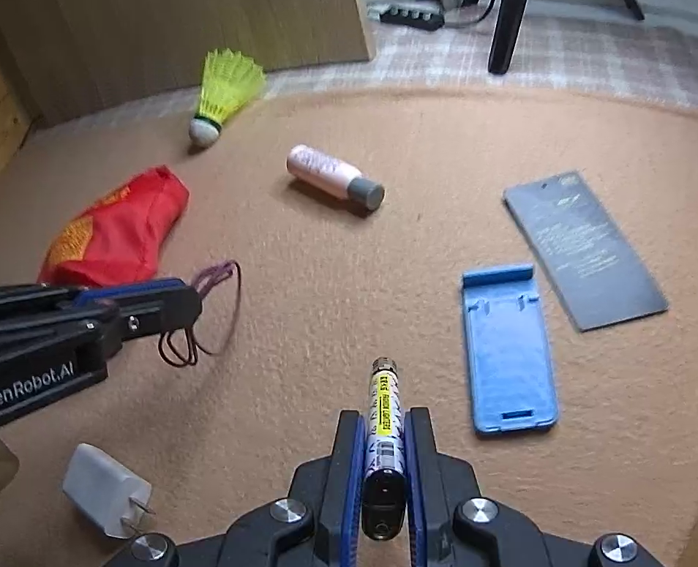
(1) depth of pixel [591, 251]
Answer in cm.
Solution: That's 20.1cm.
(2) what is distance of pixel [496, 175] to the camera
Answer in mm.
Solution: 245mm from the camera.
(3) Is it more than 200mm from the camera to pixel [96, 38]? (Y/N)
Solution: Y
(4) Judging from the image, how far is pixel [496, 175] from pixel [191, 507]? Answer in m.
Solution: Approximately 0.242m.
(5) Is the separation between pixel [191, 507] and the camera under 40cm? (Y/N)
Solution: Y
